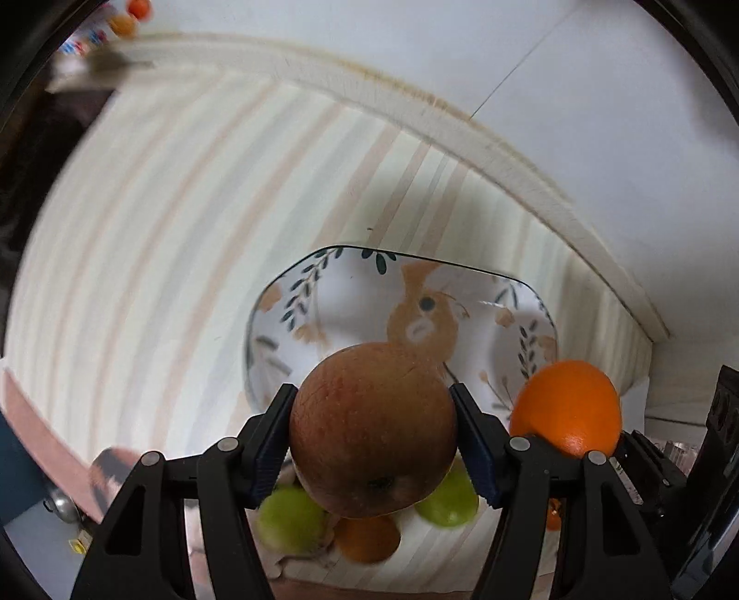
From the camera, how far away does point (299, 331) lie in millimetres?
203

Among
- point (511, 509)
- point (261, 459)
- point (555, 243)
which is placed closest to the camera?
point (511, 509)

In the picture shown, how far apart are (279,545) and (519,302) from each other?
0.946 feet

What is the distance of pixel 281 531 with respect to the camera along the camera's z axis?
0.498 ft

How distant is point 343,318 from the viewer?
0.698ft

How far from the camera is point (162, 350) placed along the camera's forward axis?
18.4 cm

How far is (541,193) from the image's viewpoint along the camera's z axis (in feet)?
0.80

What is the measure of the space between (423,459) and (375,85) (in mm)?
289

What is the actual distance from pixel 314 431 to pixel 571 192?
323mm

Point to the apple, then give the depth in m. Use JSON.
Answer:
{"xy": [372, 434], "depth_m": 0.072}

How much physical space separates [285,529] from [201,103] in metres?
0.40

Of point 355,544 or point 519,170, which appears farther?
point 519,170

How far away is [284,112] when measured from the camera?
0.22 meters

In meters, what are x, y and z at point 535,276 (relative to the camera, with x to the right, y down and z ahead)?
(0.179, -0.040, 0.271)

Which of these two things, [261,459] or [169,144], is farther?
[169,144]

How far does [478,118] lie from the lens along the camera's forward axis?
0.687 feet

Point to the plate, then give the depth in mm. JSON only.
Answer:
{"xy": [287, 296], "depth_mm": 193}

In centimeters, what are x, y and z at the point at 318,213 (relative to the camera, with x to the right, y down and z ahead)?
(-4.4, -8.3, 22.2)

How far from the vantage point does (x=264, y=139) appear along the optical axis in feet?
0.70
